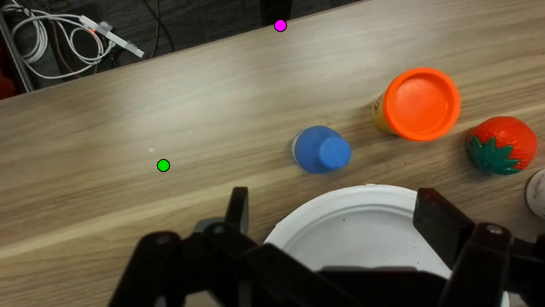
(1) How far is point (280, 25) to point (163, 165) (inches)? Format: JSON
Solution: {"estimate_in": 6.1}
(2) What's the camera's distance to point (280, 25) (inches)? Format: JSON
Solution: {"estimate_in": 10.4}
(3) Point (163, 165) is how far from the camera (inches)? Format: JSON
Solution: {"estimate_in": 10.6}
